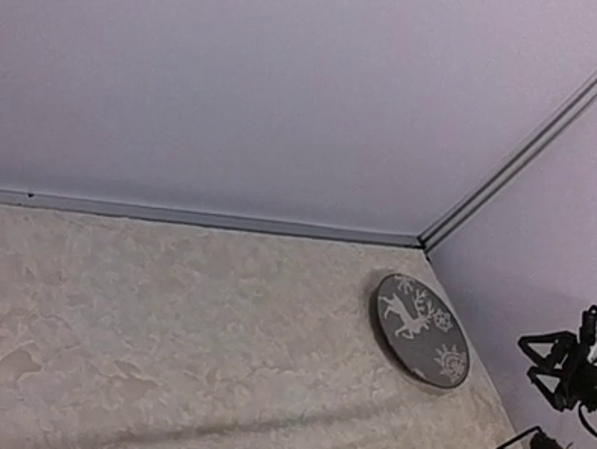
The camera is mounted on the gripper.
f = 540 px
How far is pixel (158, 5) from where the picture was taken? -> Around 46.3 centimeters.
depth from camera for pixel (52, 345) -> Around 47.5 centimeters.
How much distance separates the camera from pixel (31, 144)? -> Around 53.5 centimeters.
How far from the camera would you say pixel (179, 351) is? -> Around 56.5 centimeters.
